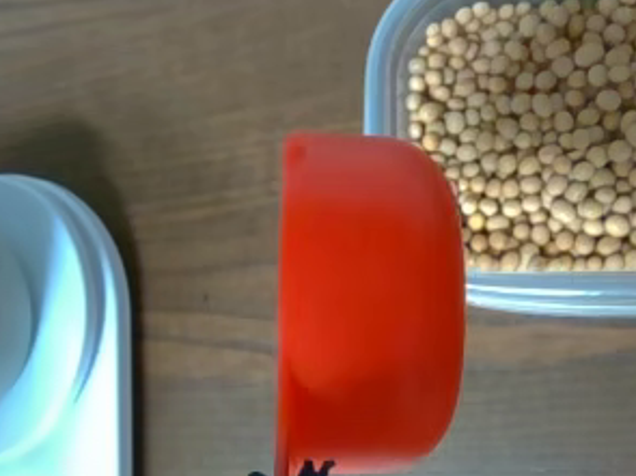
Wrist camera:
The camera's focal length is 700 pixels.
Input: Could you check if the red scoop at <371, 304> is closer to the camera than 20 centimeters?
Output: yes
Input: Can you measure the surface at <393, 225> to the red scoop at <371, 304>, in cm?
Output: Close to 1.3 centimeters.
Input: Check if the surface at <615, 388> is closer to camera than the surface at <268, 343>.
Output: yes
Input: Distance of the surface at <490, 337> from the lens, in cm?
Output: That's 28.1 centimeters.
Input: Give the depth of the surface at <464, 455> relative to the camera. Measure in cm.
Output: Maybe 27.7 centimeters.
